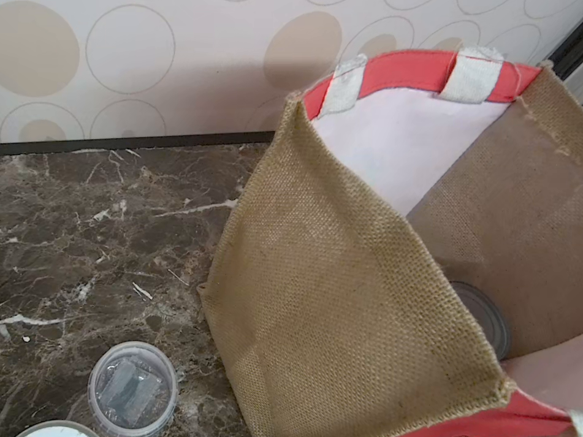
From where this photo was taken, how far away is the surface at 160,138? (Unit: centimetres) Digits only.
Answer: 54.5
Work out how far the surface at 2,309 is from the camera's viewpoint. (Unit: centimetres) Digits only.
Answer: 33.4
Which one is more in the foreground, the surface at 313,44 or the surface at 281,420?
Answer: surface at 281,420
What's the depth to the surface at 385,65? (Unit: centimetres) Digits only.
Answer: 32.8
